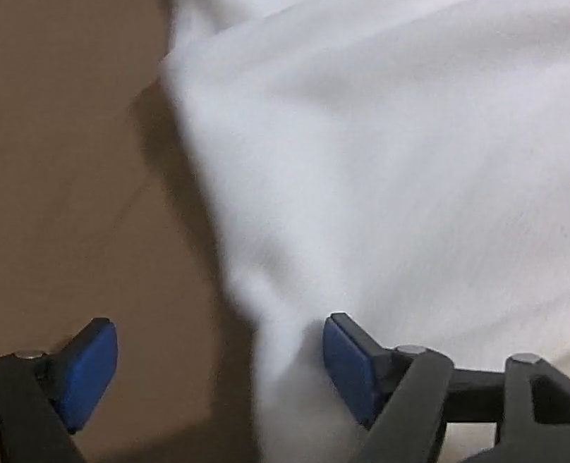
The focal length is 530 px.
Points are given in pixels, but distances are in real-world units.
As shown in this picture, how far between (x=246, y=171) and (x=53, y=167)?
9.1 centimetres

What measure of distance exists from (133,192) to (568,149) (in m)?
0.172

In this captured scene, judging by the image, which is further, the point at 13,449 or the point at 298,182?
the point at 298,182

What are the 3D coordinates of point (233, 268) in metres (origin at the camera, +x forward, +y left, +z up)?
(0.175, 0.017, -0.012)

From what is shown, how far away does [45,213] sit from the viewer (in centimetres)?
20.3

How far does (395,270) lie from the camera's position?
0.566ft

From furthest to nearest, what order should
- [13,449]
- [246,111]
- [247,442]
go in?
[246,111], [247,442], [13,449]

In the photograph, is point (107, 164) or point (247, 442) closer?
point (247, 442)

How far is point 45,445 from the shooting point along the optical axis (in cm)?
6.7

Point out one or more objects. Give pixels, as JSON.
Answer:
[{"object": "white garment", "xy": [454, 53]}]

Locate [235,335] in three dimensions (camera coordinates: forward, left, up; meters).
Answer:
(0.168, 0.016, -0.034)

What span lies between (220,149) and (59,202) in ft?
0.238

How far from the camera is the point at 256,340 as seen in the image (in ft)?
0.536

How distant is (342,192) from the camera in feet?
0.618

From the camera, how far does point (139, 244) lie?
7.49 inches

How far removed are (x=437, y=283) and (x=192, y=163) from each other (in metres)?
0.097

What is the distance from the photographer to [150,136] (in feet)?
0.712

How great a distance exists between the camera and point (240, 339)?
166 millimetres
